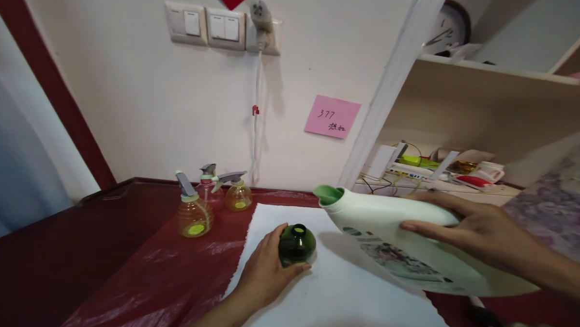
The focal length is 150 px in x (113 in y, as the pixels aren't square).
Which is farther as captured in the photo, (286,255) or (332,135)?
(332,135)

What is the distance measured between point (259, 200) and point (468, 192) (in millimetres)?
887

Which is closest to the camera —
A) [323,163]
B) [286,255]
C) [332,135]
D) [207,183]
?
[286,255]

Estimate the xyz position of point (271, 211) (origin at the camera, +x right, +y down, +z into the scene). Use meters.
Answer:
(-0.058, 0.199, 0.484)

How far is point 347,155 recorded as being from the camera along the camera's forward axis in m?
0.532

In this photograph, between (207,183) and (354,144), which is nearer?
(207,183)

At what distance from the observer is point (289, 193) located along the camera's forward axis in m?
0.587

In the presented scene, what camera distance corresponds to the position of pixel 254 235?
15.15 inches

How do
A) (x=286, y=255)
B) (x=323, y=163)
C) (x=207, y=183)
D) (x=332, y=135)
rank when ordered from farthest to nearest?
(x=323, y=163) > (x=332, y=135) > (x=207, y=183) > (x=286, y=255)

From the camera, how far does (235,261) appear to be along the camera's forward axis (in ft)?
1.068

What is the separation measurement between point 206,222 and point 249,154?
0.282 metres

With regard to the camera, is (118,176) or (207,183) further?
(118,176)

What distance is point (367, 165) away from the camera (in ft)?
2.052

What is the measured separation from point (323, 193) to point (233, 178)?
258 millimetres

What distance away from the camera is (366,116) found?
18.07 inches

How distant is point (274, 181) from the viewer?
1.941 feet

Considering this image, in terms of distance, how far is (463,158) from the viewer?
0.815 metres

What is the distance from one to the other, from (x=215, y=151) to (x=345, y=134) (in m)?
0.436

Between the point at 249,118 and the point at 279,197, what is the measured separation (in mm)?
368

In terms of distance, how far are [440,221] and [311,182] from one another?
41.9cm

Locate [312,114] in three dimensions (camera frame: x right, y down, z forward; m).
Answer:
(0.068, -0.196, 0.456)

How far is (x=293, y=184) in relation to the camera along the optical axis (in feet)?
1.980

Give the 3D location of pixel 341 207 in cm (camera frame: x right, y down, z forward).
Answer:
(7.7, 8.6, 22.7)
